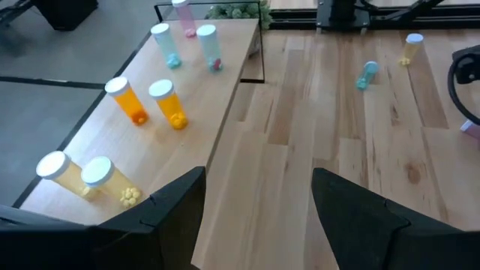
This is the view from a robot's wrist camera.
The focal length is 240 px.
Need to align with the pink bottle seen at [187, 25]: what's my horizontal and vertical correction? Left by 10.5 centimeters / up by 9.3 centimeters.
How far left or right should I steer the arm to line up with the white cap seen at [97, 172]? Left by 13.1 centimeters.
